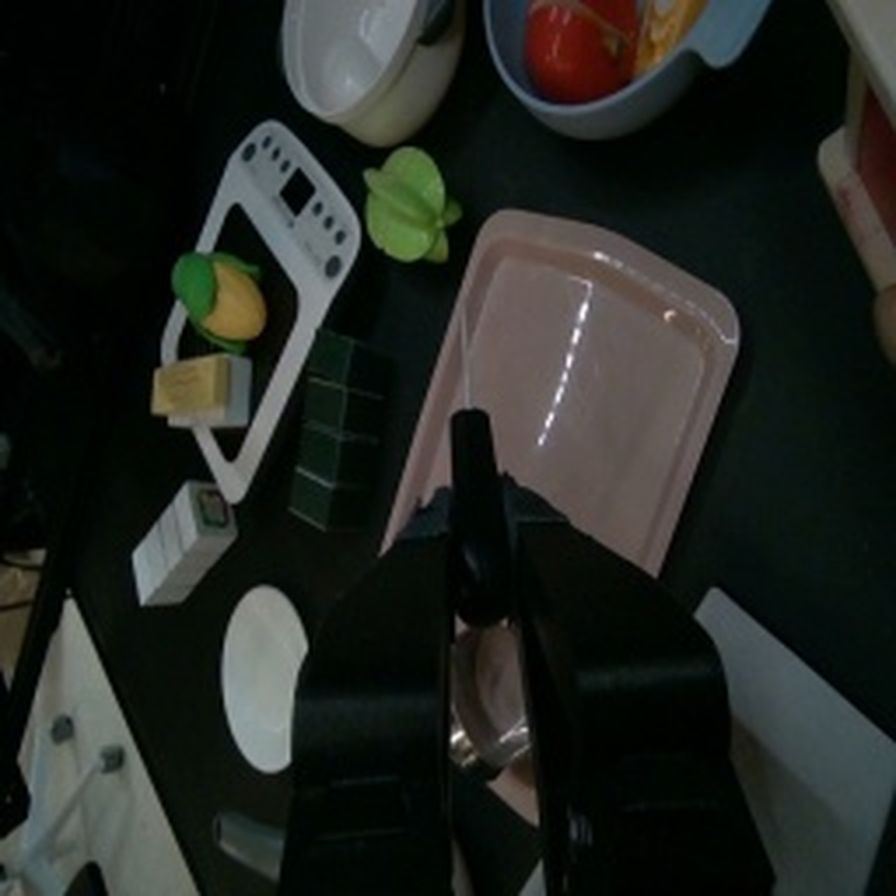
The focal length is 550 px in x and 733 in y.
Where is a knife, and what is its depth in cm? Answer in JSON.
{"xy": [467, 488], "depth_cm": 12.8}
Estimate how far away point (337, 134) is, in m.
0.41
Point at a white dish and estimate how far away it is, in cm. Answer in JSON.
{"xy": [264, 670], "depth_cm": 42.1}
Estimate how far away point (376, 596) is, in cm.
9.0
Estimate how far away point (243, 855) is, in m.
0.37
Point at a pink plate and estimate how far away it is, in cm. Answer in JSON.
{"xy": [603, 362], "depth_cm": 28.9}
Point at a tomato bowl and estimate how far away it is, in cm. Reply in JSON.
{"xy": [593, 47], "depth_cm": 25.1}
